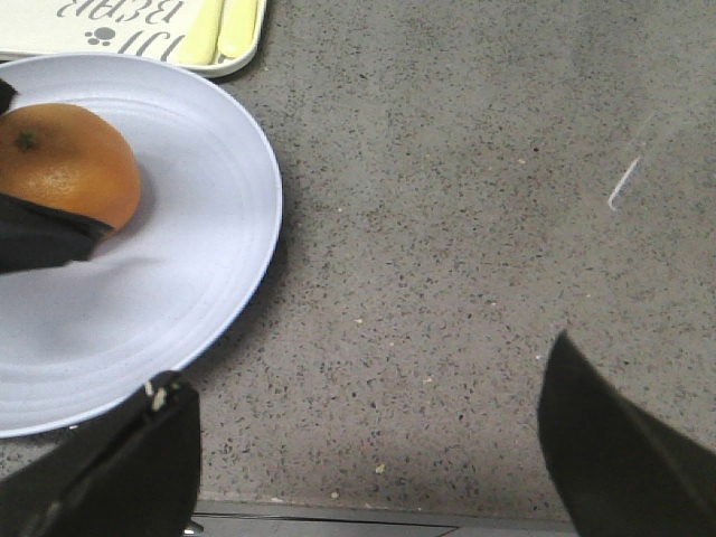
the spot at (706, 344) vs the spot at (144, 45) nearer camera: spot at (706, 344)
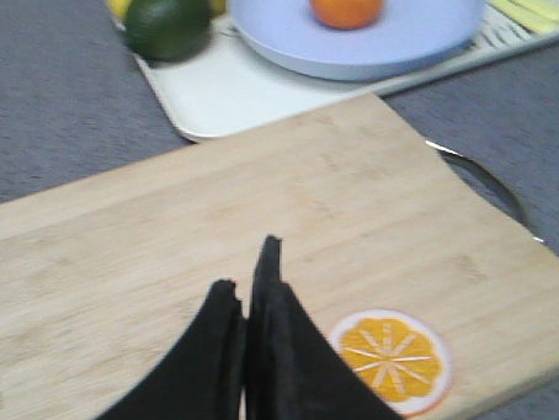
the spot at (139, 196) vs the spot at (5, 313) nearer camera: spot at (5, 313)
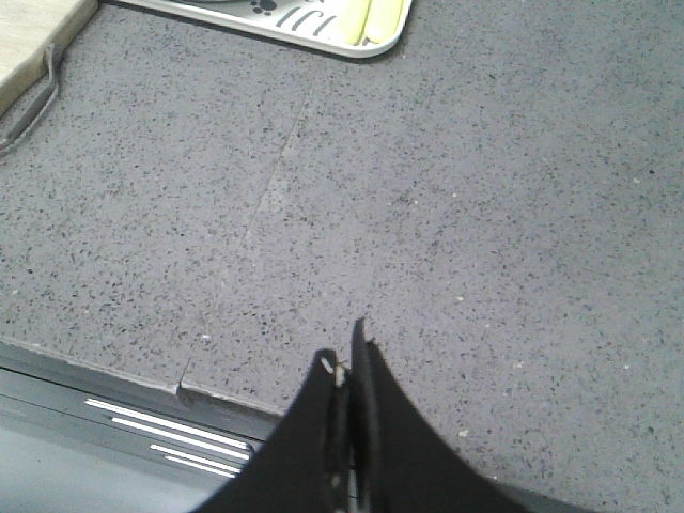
the spot at (470, 250) vs the spot at (651, 436) nearer camera: spot at (651, 436)
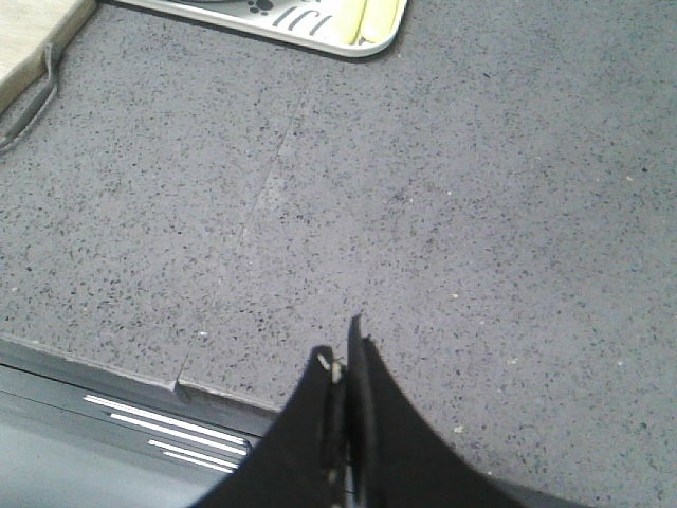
the spot at (230, 476) vs the spot at (106, 115) nearer camera: spot at (230, 476)
